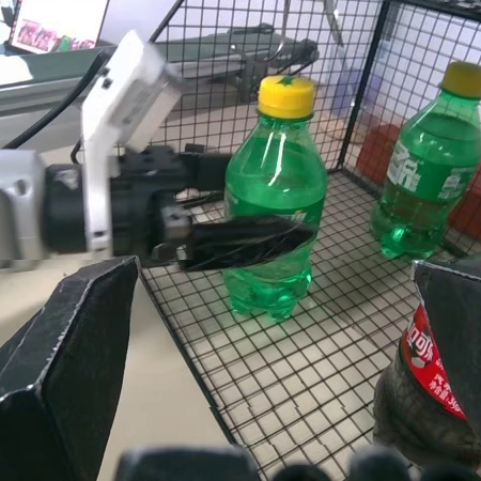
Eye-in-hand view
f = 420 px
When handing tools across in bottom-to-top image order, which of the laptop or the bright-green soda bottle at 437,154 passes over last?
the laptop
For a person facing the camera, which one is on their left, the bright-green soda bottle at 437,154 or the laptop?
the bright-green soda bottle
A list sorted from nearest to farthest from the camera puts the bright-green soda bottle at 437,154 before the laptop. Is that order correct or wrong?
correct
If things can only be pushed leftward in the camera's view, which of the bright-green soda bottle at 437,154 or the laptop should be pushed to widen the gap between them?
the laptop
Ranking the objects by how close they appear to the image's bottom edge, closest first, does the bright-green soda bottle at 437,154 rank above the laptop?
yes
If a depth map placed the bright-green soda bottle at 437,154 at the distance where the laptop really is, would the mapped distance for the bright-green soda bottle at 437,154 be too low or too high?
too high
